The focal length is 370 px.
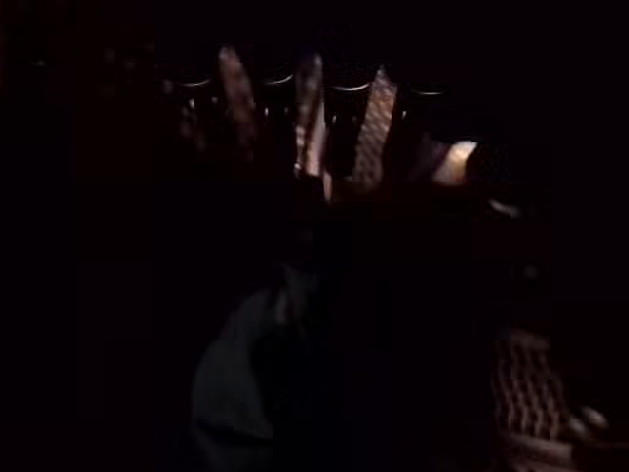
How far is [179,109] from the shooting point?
0.073m

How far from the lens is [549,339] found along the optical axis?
0.065 meters

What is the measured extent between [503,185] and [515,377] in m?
0.038

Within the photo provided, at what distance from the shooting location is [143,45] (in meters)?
0.071

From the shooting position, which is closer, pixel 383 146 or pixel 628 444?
pixel 628 444

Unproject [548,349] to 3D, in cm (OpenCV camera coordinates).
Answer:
(4.1, 2.0, 6.5)

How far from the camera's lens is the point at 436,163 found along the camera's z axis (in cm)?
7.5

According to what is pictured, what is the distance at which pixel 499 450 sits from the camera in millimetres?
61

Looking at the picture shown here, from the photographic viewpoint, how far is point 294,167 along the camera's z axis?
0.078 metres

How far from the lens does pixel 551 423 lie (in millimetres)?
59

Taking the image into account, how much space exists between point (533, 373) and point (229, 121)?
0.239 feet

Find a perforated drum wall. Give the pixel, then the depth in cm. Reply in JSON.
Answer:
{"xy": [548, 408], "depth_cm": 6.0}

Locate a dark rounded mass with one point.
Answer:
(245, 376)

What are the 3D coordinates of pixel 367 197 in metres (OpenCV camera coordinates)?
(0.011, -0.008, 0.077)

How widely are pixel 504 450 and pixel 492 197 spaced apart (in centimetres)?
4.7

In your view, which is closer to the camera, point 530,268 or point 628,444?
point 628,444

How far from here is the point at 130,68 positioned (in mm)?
70
